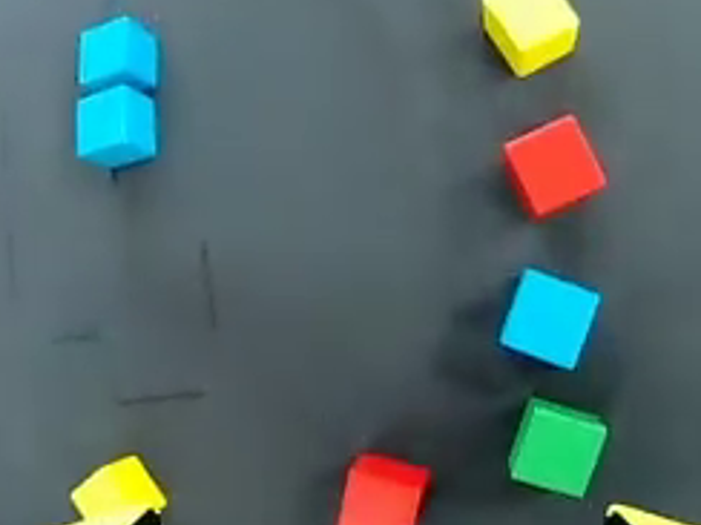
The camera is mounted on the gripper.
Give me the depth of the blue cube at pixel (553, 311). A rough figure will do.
9 inches
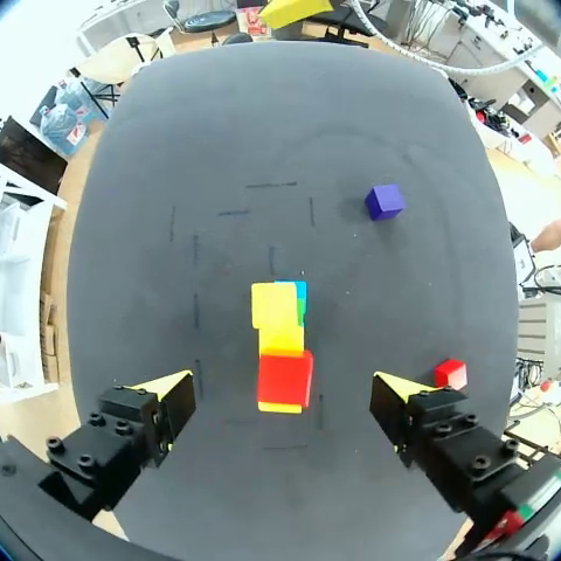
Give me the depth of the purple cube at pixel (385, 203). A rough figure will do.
9 inches
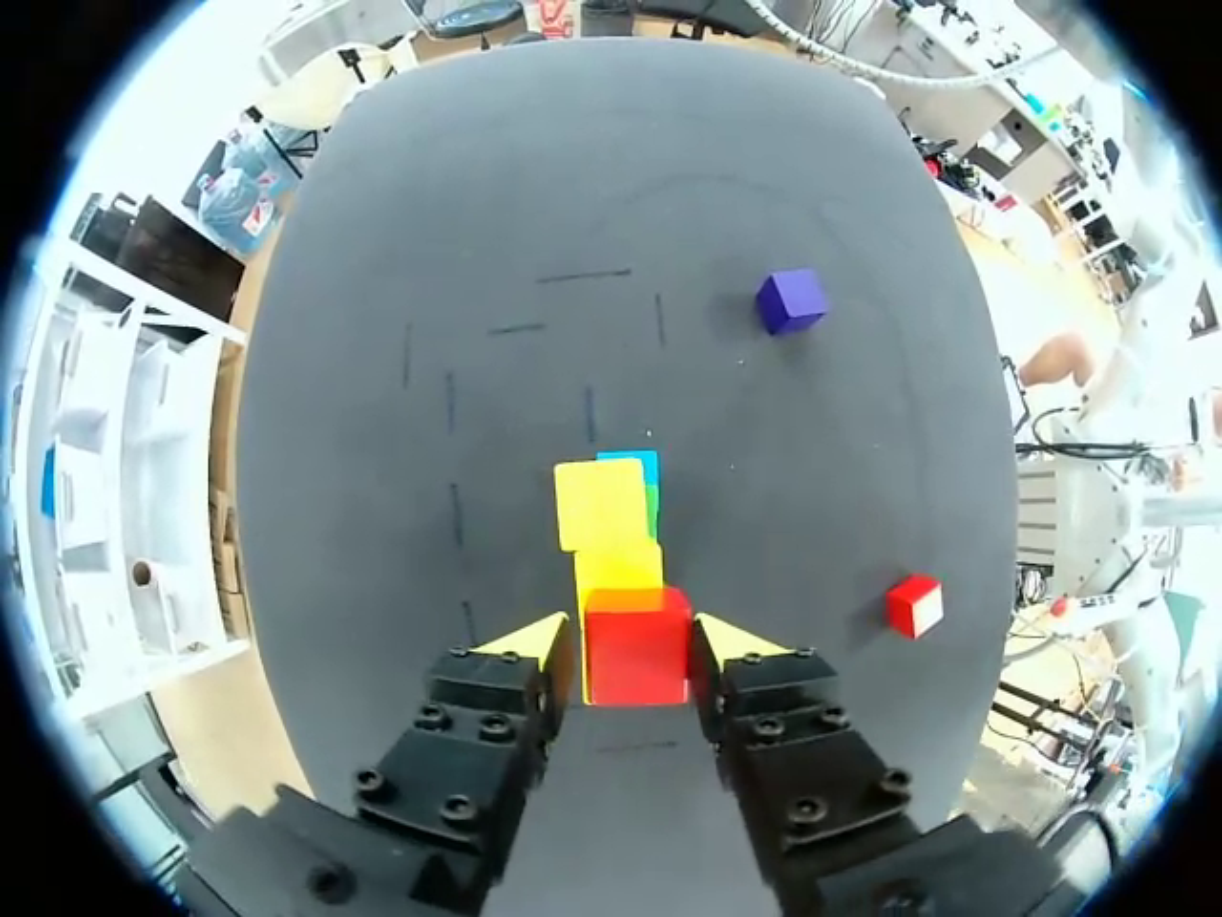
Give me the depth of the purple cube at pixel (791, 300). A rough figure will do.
8 inches
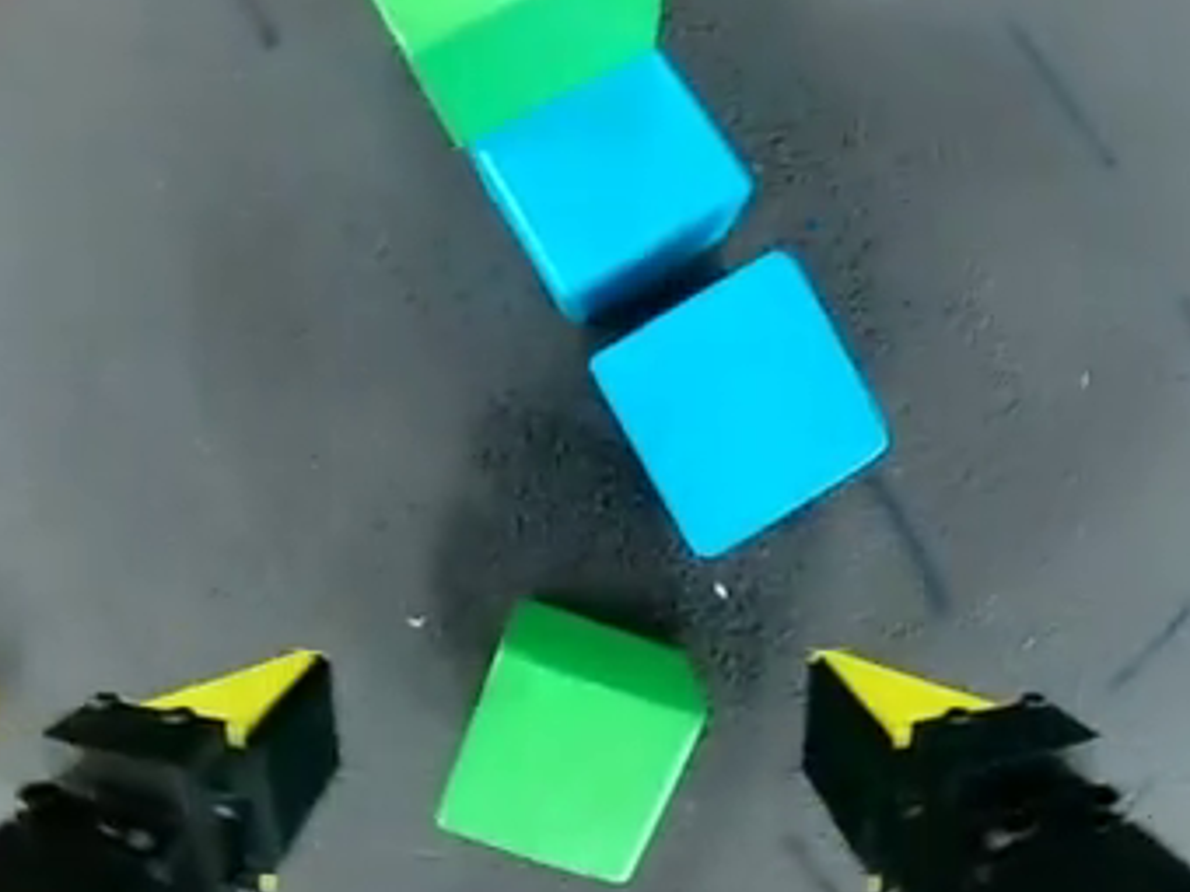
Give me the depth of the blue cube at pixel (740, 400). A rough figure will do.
4 inches
